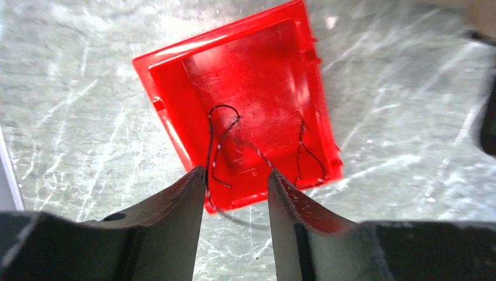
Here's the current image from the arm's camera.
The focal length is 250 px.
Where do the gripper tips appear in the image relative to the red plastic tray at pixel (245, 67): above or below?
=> below
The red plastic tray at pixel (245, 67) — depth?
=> approx. 24.4 cm
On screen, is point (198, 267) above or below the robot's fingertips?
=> below
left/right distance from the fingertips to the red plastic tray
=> right 0.3 cm
